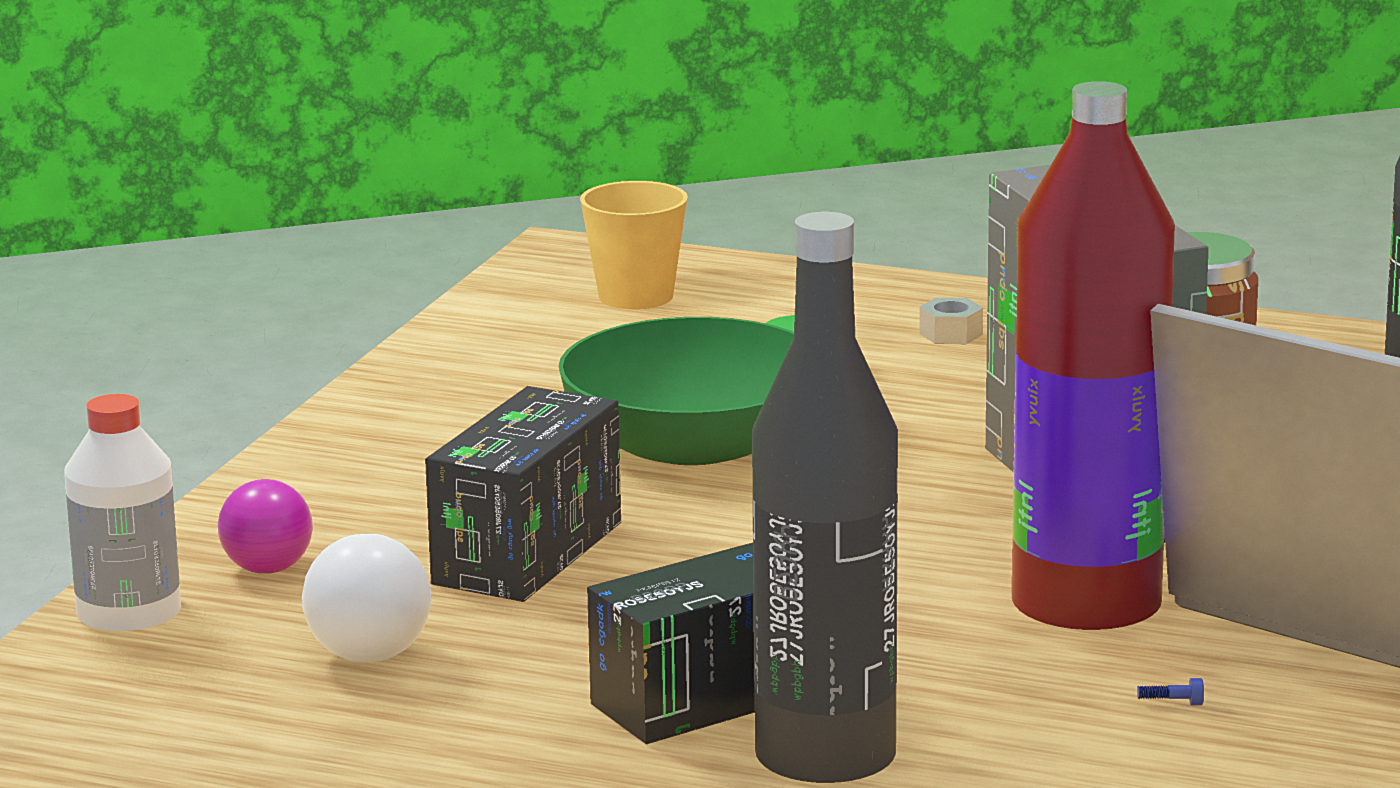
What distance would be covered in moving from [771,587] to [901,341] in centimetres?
66.3

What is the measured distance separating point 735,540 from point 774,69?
10.602 feet

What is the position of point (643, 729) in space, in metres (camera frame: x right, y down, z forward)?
(-0.031, 0.181, 1.988)

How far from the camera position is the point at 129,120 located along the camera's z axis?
5.170 m

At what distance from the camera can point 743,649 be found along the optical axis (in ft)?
6.581

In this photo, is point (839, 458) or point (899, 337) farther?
point (899, 337)

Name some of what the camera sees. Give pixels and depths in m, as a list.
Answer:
- cup (634,241): 2.600 m
- bottle (1090,378): 2.061 m

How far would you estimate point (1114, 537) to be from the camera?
2098 mm

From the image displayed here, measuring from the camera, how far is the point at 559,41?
5313mm

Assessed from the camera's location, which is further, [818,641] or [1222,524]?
[1222,524]

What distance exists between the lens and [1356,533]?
2.037 meters

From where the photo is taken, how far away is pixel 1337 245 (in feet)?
16.898

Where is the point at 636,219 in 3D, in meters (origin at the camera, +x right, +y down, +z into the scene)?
(-0.045, -0.123, 2.591)

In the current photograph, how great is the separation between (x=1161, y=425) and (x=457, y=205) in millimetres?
3340

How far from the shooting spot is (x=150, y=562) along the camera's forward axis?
2.127 m

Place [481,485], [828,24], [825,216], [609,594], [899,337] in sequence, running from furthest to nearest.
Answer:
[828,24]
[899,337]
[481,485]
[609,594]
[825,216]

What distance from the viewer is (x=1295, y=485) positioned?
2.048 meters

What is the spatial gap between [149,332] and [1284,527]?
3.025 meters
